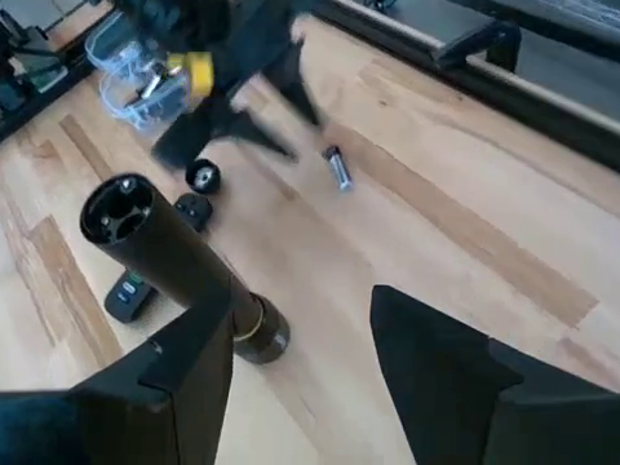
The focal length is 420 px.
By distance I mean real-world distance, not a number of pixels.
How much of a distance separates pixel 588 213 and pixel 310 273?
0.221 meters

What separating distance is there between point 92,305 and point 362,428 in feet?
0.914

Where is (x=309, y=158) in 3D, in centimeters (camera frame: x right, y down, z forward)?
(-0.2, -7.5, 42.6)

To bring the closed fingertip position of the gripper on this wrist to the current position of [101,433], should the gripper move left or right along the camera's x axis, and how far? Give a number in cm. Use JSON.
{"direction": "left", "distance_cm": 1.7}

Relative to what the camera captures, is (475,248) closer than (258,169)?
Yes

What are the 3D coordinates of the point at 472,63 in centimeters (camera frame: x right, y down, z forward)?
(15.5, -16.2, 41.8)

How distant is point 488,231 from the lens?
0.353 meters

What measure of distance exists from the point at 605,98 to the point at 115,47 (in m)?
1.306

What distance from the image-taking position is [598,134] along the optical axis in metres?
0.360

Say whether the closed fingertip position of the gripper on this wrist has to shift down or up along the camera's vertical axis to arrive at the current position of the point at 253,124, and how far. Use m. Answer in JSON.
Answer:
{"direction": "up", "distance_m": 0.109}

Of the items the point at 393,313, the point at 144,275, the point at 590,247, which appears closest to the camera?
the point at 393,313

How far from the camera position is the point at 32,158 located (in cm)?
52.4

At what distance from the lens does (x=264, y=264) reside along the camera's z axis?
0.379m

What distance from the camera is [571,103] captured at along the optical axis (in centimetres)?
37.9

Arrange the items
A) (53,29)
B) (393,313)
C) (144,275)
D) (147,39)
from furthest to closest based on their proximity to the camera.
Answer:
1. (53,29)
2. (147,39)
3. (144,275)
4. (393,313)

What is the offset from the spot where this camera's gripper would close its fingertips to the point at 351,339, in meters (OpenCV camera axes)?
(0.033, 0.065, 0.224)

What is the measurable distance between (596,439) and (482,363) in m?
0.021

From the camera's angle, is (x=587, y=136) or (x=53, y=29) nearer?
(x=587, y=136)

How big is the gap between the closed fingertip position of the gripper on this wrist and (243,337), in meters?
0.189

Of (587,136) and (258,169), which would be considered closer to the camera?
(587,136)

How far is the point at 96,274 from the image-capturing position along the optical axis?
0.414m

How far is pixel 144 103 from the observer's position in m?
0.465

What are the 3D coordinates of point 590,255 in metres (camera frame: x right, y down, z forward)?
(0.206, 0.017, 0.329)

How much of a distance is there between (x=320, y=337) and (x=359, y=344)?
0.101 ft

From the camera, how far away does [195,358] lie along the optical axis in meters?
0.064

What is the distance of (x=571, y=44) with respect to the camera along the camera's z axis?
1324 millimetres

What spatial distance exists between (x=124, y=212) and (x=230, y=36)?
17.1cm
